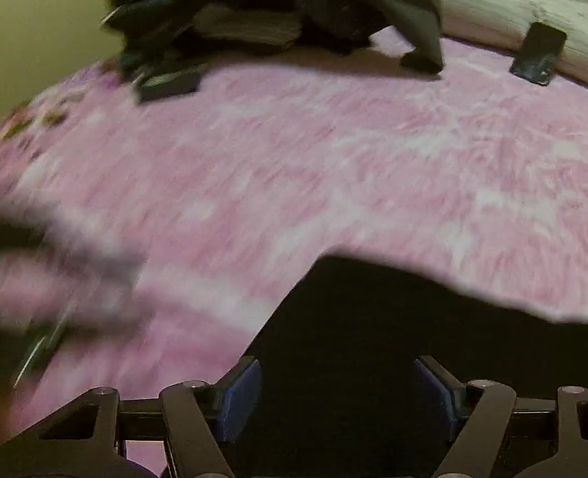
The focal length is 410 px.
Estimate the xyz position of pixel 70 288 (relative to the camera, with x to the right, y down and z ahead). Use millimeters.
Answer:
(-180, 37, 298)

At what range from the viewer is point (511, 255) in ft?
1.085

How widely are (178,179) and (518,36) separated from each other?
2.321 ft

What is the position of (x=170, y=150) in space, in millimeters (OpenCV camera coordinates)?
(-137, -98, 444)

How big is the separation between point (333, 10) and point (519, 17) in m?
0.401

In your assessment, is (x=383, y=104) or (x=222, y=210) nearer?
(x=222, y=210)

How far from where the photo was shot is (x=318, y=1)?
1.852ft

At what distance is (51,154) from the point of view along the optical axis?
454 millimetres

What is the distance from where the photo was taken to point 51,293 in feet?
0.965

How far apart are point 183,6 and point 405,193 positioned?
1.460ft

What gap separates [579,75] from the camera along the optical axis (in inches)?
25.29

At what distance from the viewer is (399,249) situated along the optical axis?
333 millimetres

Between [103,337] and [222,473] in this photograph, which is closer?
[222,473]

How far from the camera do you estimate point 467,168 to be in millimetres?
423

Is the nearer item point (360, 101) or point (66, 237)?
point (66, 237)

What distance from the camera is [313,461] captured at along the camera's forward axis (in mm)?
192

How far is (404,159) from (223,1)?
0.386 m
